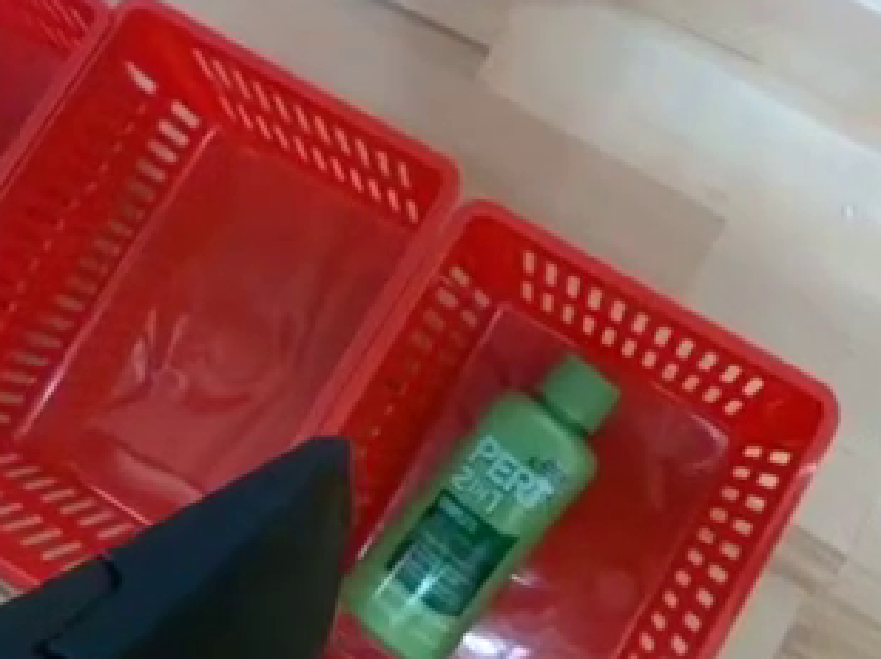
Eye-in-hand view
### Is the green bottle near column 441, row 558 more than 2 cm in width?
Yes

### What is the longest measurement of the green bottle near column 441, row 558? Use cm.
10

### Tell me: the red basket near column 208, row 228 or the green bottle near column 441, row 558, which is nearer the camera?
green bottle

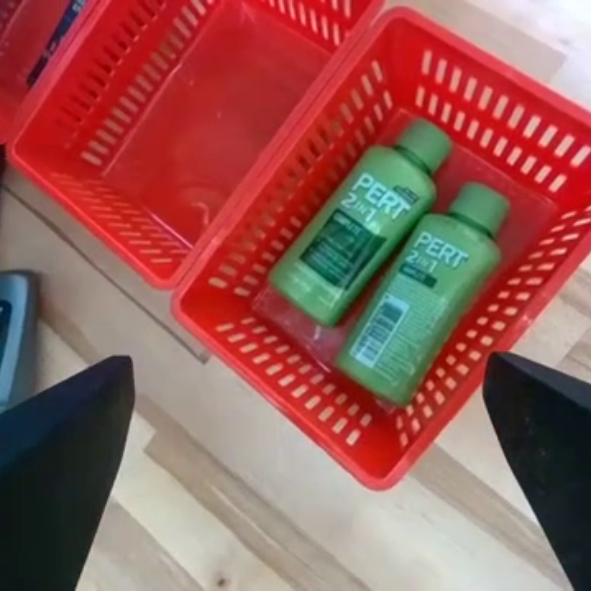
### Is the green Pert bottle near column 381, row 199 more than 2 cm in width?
Yes

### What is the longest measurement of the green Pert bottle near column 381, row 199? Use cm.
10

